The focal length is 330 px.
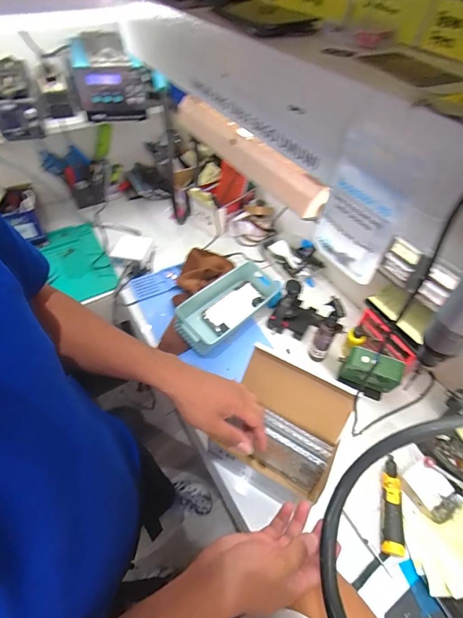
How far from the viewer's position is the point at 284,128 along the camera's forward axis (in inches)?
13.84

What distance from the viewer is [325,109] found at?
295 mm

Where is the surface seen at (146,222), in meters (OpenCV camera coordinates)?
(-0.247, -0.249, 0.954)

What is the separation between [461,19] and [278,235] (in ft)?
2.096

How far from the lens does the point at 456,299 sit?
9.17 inches

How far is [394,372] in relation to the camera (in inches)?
22.53

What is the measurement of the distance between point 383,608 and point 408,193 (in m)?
0.545

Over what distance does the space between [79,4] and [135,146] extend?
489mm

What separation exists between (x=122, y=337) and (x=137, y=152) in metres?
0.806

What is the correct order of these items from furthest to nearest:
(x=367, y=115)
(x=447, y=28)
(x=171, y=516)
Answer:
(x=171, y=516), (x=447, y=28), (x=367, y=115)

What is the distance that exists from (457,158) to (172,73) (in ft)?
1.495

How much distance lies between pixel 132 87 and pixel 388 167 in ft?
2.186

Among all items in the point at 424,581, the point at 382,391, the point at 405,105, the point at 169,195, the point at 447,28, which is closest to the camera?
the point at 405,105

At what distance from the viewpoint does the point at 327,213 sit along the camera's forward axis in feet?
1.106

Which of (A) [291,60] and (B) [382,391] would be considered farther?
(B) [382,391]

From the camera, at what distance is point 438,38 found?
303 mm

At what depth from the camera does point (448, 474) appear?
53.9cm

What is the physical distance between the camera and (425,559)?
1.563ft

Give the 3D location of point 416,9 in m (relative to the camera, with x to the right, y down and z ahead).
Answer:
(0.179, -0.289, 0.319)

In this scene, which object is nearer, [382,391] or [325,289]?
[382,391]

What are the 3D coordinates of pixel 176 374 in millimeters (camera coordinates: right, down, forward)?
(-72, 87, 433)

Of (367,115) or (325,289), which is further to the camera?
(325,289)

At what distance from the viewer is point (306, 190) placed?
14.06 inches
